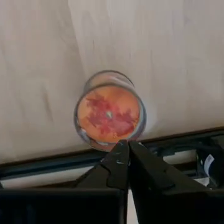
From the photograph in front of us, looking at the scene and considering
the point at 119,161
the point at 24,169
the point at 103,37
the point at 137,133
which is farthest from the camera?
the point at 24,169

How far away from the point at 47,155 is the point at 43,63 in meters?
0.151

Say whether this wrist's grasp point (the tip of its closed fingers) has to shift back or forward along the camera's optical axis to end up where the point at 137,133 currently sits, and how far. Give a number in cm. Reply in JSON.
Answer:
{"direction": "forward", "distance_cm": 12.2}

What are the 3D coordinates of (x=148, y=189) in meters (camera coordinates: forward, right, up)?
(0.066, 0.012, -0.025)

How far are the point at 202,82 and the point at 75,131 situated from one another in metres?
0.205

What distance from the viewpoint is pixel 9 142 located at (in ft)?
1.082

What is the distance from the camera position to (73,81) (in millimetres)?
296

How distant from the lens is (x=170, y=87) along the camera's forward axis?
0.977ft

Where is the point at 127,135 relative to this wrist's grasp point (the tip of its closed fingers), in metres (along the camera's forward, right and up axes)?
(0.119, 0.010, -0.007)

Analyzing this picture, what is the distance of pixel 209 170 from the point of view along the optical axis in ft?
0.933

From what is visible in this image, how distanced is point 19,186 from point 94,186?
344 millimetres

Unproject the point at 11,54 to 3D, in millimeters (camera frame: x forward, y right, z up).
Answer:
(285, -145, 81)

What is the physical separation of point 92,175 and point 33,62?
0.262 meters

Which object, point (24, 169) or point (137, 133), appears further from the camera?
point (24, 169)

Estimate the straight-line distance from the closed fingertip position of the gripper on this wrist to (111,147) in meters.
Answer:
0.125

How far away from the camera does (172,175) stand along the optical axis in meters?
0.066

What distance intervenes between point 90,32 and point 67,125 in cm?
14.3

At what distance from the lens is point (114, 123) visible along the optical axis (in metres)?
0.222

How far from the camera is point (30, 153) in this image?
33.5 centimetres

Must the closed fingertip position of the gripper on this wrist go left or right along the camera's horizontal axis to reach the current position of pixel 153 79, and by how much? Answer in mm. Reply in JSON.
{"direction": "right", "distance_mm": 52}

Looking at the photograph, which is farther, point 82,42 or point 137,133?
point 82,42

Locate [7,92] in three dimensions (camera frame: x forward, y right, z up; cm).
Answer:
(30.2, -15.9, 3.0)

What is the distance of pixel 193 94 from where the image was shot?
30.1 centimetres

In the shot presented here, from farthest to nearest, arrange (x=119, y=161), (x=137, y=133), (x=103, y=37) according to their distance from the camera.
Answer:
(x=103, y=37), (x=137, y=133), (x=119, y=161)

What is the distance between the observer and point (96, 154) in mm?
326

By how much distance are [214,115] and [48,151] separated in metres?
0.271

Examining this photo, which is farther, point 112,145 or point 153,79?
point 153,79
